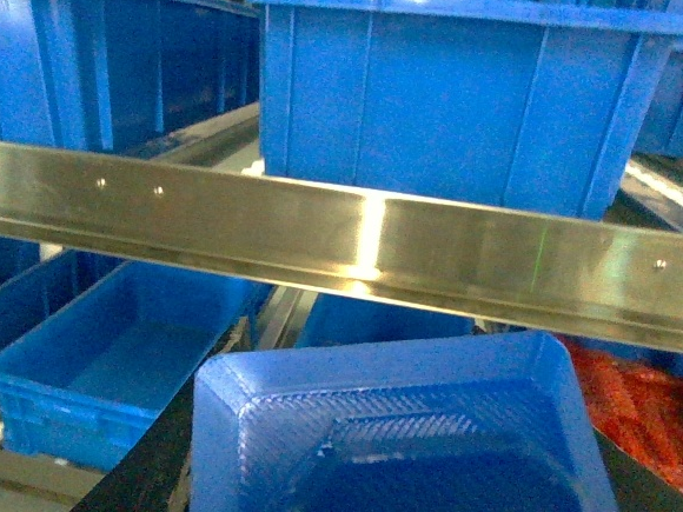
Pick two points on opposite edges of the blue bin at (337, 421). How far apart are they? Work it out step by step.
Physical span: about 5.3 cm
Endpoints: (193, 421), (589, 421)
Apparent span = 589 - 193 = 396 px
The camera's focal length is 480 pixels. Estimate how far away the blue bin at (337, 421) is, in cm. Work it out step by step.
Distance = focal length * physical span / apparent span = 480 * 5.3 / 396 = 6.4 cm
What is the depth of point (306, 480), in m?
0.062
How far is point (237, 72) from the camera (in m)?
0.724
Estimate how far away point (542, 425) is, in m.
0.062
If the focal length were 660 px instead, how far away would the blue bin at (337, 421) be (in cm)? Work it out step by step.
Distance = focal length * physical span / apparent span = 660 * 5.3 / 396 = 8.8 cm
